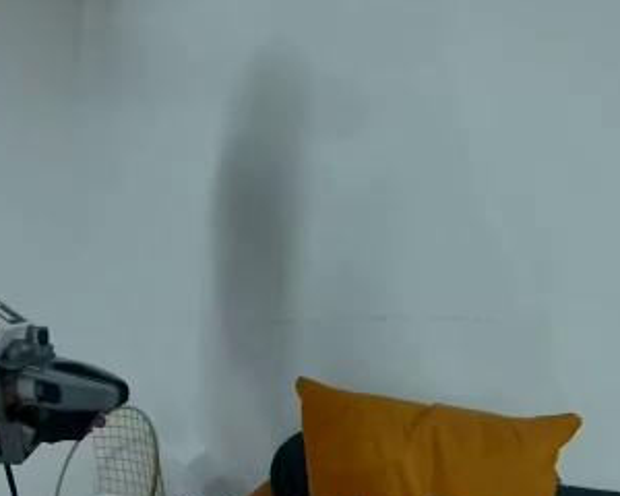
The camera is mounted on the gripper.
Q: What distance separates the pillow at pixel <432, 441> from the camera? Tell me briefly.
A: The depth is 13.3 inches.
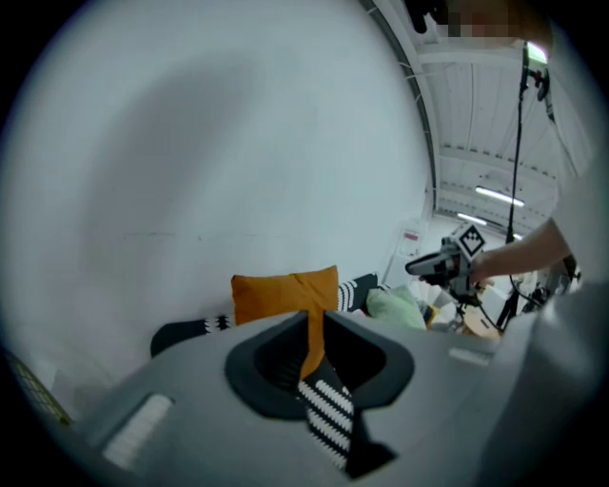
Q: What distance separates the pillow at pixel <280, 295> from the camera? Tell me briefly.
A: The depth is 16.6 inches.
